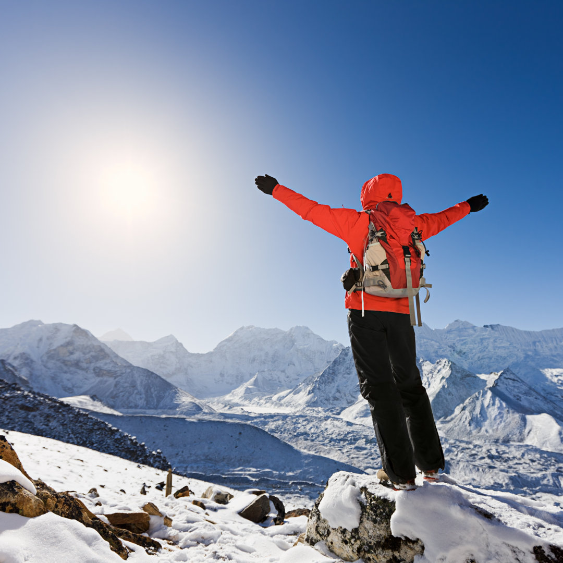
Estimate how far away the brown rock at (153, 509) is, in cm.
496.9
